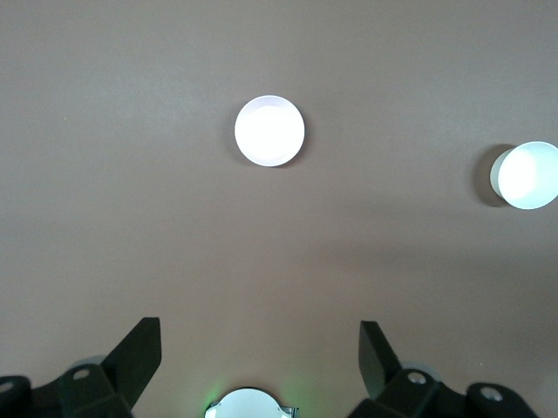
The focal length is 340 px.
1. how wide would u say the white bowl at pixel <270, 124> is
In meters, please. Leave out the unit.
0.121
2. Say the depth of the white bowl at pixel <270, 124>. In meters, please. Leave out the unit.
0.608
